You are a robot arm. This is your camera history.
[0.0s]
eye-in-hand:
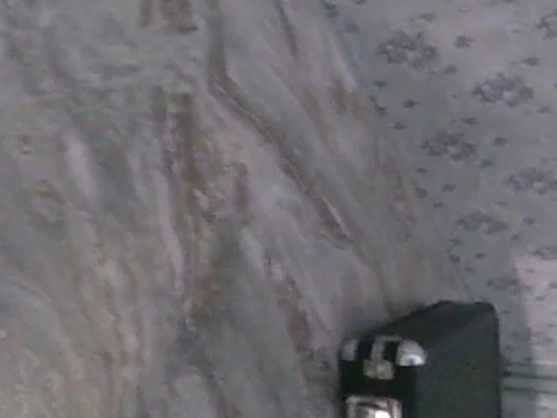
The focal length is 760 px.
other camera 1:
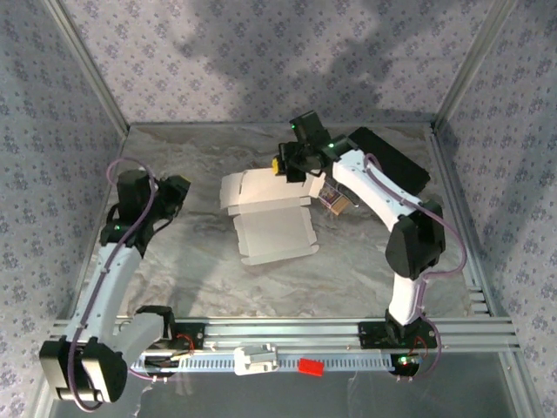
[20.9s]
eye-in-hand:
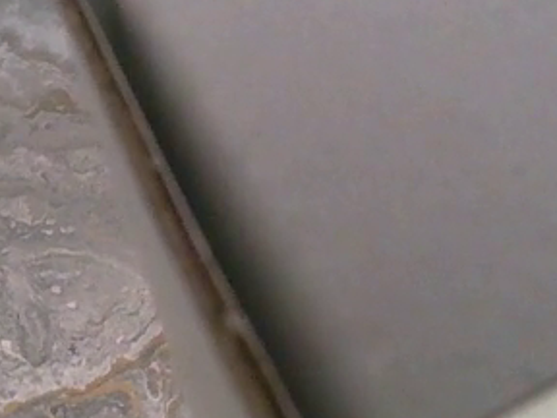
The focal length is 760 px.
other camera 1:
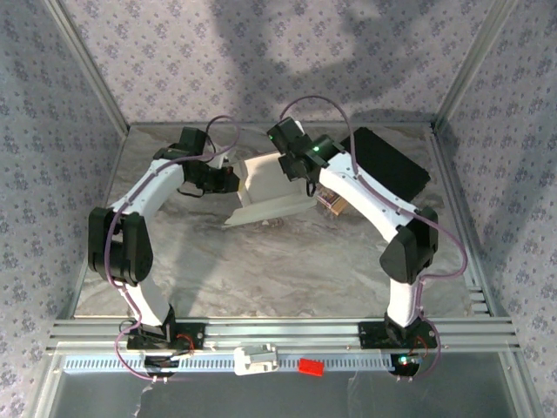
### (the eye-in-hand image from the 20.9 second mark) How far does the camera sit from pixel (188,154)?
5.8 centimetres

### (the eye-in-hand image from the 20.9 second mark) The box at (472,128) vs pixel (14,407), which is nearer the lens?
The box at (472,128)

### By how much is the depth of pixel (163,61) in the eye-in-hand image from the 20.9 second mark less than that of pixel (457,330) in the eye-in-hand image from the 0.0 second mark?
56.1 centimetres

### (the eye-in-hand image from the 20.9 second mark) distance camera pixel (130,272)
23.5 centimetres

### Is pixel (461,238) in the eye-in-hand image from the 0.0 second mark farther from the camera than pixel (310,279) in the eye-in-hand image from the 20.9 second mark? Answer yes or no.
Yes

